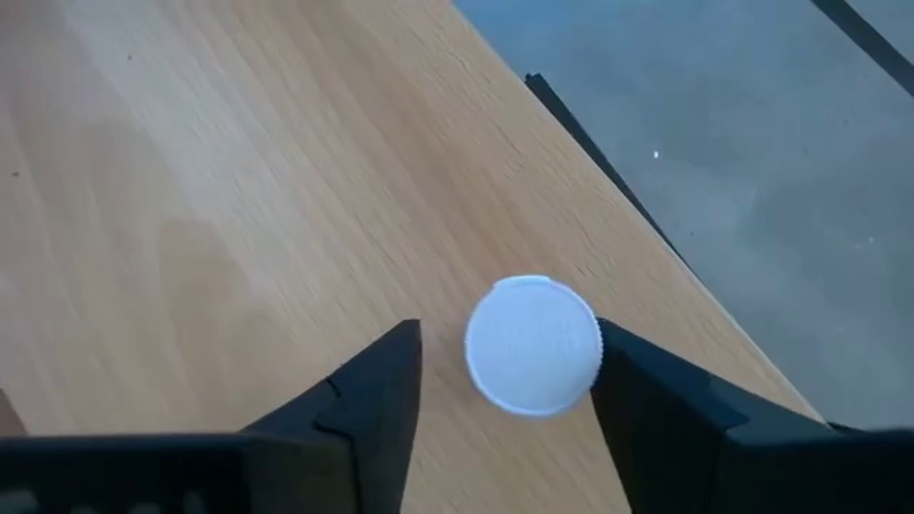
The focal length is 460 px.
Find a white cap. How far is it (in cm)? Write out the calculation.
Position in the image: (534, 343)
Opposite edges: (534, 276), (534, 416)
Size in pixels = 416 - 276 = 140 px
Real size ≈ 2.6 cm
Depth = focal length × real size / size in pixels = 460 × 2.6 / 140 = 8.5 cm
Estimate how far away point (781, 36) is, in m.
1.276
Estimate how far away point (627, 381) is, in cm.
8.4
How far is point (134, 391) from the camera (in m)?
0.143
